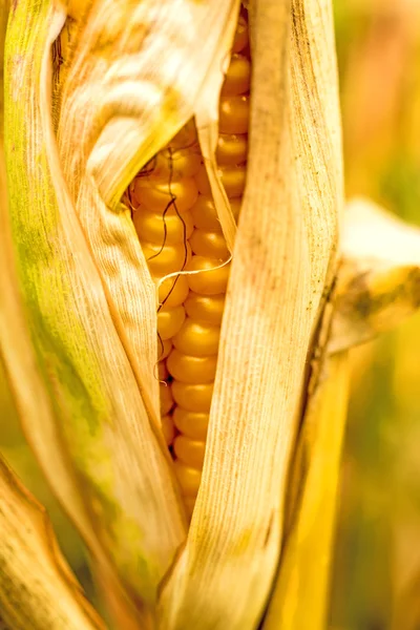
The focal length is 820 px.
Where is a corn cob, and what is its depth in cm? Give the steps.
Pixel: (191, 247)
Endpoints: (187, 507), (242, 16)
Size in the image = √((242 − 187)² + (507 − 16)²) = 494 px
Actual size ≈ 7.1 cm
Depth = focal length × actual size ÷ size in the image = 820 × 7.1 ÷ 494 = 11.8 cm
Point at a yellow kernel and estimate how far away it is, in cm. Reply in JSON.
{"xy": [166, 193], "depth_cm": 11.4}
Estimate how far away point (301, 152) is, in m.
0.115
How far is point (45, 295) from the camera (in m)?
0.121
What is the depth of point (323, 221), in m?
0.121
